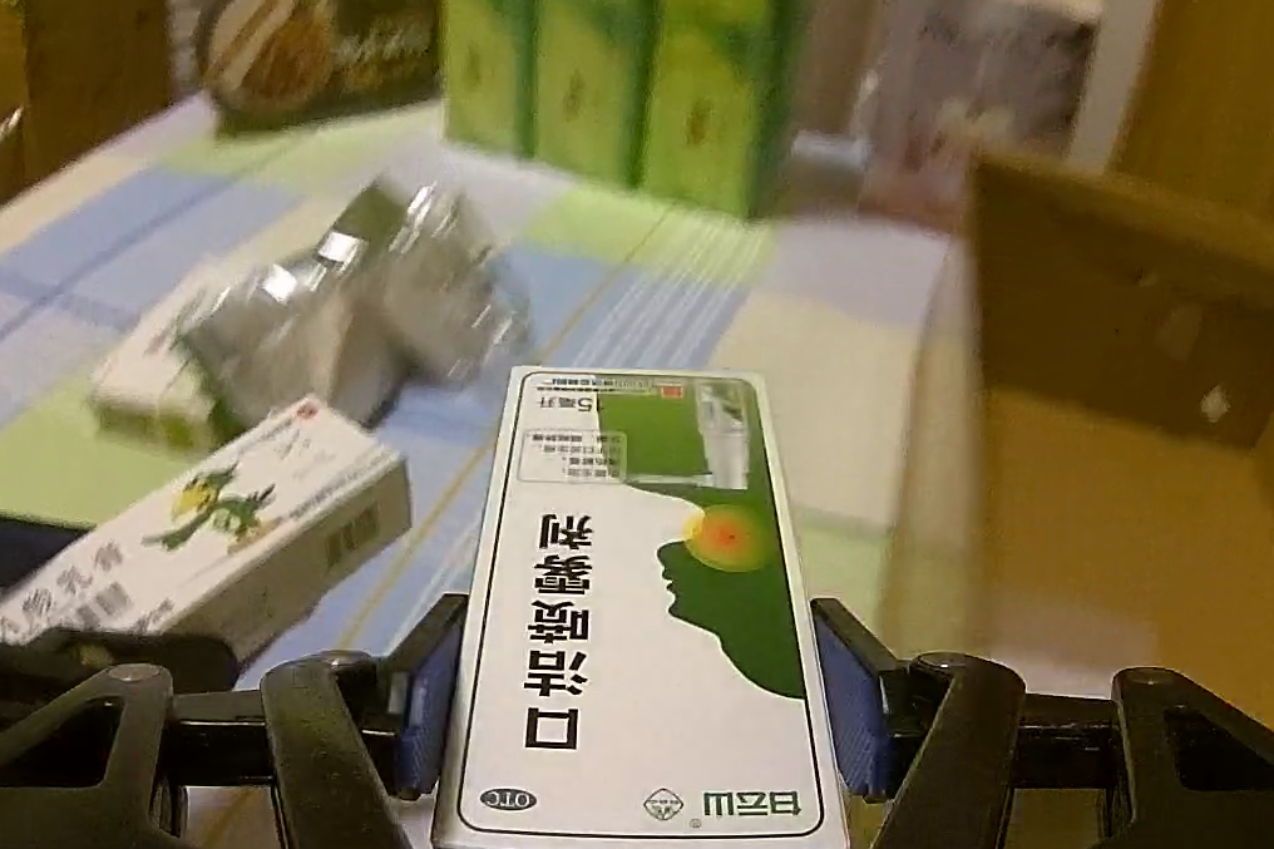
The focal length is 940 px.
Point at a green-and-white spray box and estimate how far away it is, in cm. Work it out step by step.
Position in the image: (643, 592)
Edge pixels: (470, 612), (811, 620)
Apparent size = sqrt((811 - 470)^2 + (620 - 612)^2) = 341 px
True size: about 4.8 cm
Distance from the camera = focal length * true size / apparent size = 940 * 4.8 / 341 = 13.2 cm
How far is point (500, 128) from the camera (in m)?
0.641
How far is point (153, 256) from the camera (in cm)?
50.3
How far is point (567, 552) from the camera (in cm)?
14.0
